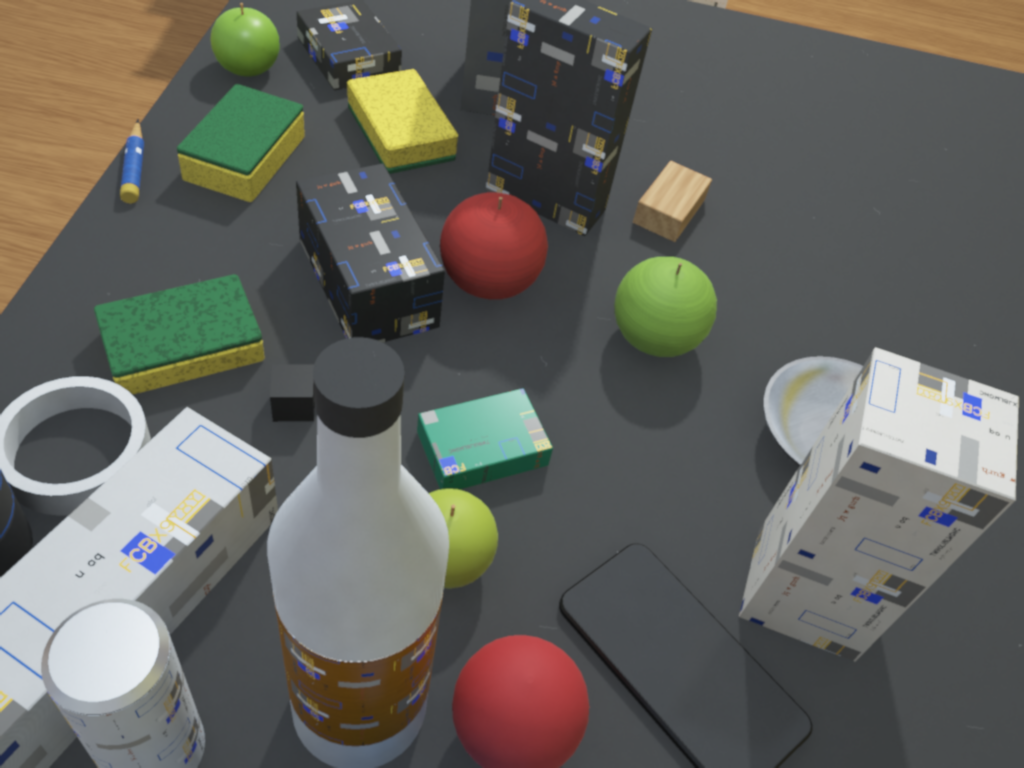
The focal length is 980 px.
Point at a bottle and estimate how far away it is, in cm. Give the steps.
Pixel: (358, 569)
Endpoints: (268, 541), (446, 565)
Apparent size = √((446 − 268)² + (565 − 541)²) = 180 px
True size ≈ 7.3 cm
Depth = focal length × true size ÷ apparent size = 980 × 7.3 ÷ 180 = 39.7 cm
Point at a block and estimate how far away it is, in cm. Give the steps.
Pixel: (292, 393)
Endpoints: (292, 365), (292, 421)
Apparent size = 421 − 365 = 56 px
True size ≈ 3.8 cm
Depth = focal length × true size ÷ apparent size = 980 × 3.8 ÷ 56 = 66.5 cm
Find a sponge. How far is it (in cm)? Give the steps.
Pixel: (179, 334)
Endpoints: (106, 352), (253, 314)
Apparent size = √((253 − 106)² + (352 − 314)²) = 152 px
True size ≈ 10.0 cm
Depth = focal length × true size ÷ apparent size = 980 × 10.0 ÷ 152 = 64.5 cm
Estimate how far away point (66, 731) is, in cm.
51.4
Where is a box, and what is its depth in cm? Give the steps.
Pixel: (347, 42)
Endpoints: (308, 53), (385, 30)
Apparent size = √((385 − 308)² + (53 − 30)²) = 80 px
True size ≈ 7.6 cm
Depth = focal length × true size ÷ apparent size = 980 × 7.6 ÷ 80 = 93.1 cm
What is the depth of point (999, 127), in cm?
100.2
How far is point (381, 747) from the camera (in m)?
0.514
